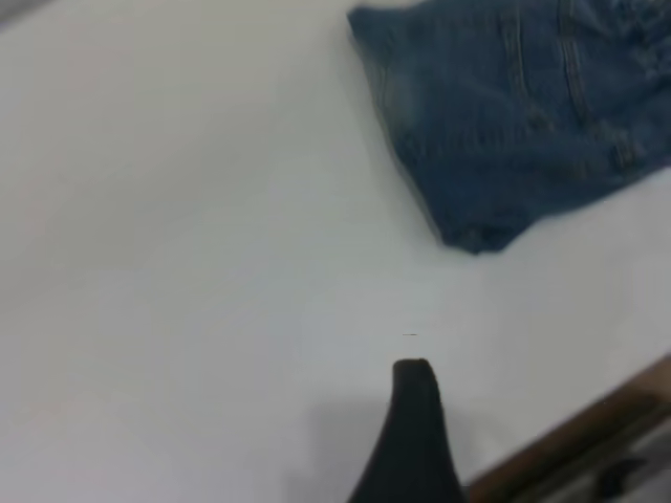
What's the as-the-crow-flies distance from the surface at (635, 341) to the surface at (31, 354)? Around 49.2 cm, point to point.
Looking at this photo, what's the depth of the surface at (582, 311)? 54.1 cm or so.
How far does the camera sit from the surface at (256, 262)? About 54.9 cm from the camera.
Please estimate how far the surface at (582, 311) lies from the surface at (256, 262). Close to 27.8 cm.
